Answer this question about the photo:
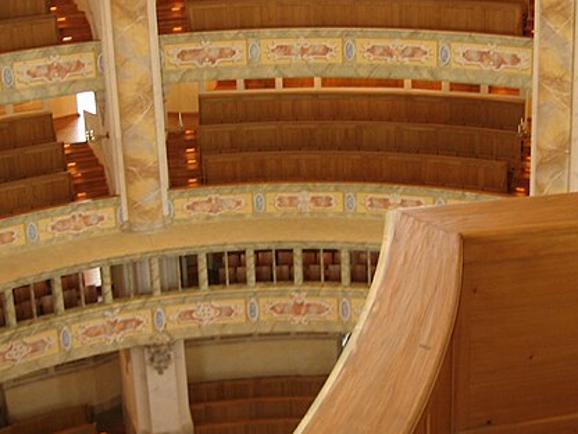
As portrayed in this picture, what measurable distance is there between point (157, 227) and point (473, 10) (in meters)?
6.48

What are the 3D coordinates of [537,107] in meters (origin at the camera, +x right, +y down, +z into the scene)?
(3.87, -1.70, 19.34)

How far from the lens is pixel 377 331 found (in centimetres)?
360

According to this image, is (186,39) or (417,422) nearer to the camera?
(417,422)

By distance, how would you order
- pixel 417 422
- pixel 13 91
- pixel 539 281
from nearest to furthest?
pixel 417 422, pixel 539 281, pixel 13 91

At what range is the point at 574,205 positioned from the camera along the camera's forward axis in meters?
4.52

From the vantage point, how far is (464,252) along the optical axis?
4299 mm

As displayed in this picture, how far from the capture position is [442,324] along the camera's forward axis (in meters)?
3.61

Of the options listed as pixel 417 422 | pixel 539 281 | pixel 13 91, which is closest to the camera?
pixel 417 422

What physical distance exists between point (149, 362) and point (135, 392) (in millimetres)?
649

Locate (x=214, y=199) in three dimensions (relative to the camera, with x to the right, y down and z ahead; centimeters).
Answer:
(-128, -30, 2167)

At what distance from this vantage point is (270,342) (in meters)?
24.2

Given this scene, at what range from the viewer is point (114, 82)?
67.7 ft

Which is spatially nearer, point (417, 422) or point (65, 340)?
point (417, 422)

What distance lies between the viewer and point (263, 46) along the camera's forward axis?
21149mm

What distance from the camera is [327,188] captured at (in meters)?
21.5

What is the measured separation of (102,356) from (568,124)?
9823mm

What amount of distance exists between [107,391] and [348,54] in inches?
317

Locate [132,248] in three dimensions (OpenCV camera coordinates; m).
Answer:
(-2.60, 0.51, 21.05)

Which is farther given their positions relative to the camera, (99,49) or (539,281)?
(99,49)

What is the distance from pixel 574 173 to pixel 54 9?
31.9ft

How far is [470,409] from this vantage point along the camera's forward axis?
460cm

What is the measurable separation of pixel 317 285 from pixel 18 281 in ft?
16.1
